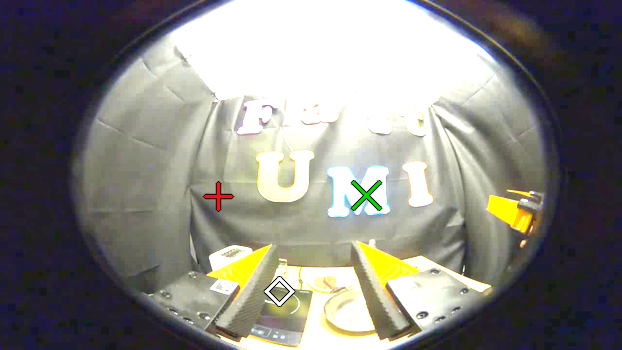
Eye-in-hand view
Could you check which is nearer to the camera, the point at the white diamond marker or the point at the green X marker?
The point at the white diamond marker
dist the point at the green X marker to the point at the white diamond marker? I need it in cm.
Roughly 75cm
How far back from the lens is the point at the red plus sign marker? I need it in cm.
Roughly 90cm
